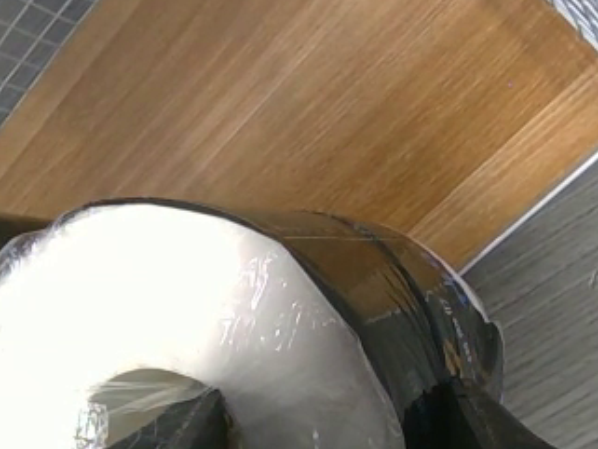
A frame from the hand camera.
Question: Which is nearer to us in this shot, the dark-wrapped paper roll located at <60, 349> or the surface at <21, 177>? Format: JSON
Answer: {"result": "dark-wrapped paper roll located at <60, 349>"}

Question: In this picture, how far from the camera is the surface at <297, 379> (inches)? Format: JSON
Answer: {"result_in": 4.7}

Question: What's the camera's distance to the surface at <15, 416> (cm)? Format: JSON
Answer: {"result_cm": 13.8}

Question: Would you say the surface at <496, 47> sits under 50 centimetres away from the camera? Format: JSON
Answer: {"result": true}

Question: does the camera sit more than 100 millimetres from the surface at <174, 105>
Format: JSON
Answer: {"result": true}

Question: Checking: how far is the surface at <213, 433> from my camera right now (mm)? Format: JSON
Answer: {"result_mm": 113}

